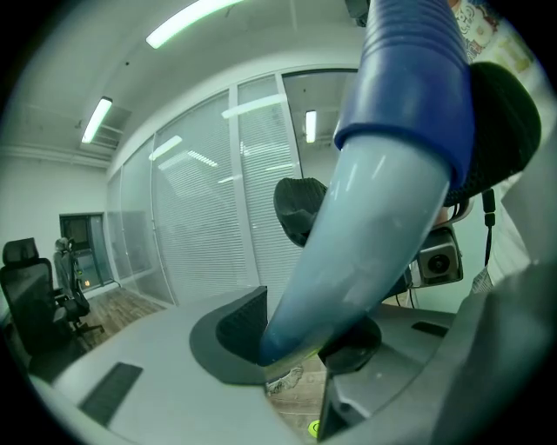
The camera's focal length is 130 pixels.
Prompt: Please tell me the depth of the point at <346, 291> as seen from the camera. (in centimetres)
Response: about 5.6 cm

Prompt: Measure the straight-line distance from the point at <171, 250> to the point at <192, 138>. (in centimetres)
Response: about 122.7 cm

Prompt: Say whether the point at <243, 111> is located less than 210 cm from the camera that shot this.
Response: yep

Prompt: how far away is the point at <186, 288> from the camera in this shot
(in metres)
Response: about 1.203 m

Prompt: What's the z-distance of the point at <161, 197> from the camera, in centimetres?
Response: about 115.8 cm

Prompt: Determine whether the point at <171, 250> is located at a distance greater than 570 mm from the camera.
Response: yep

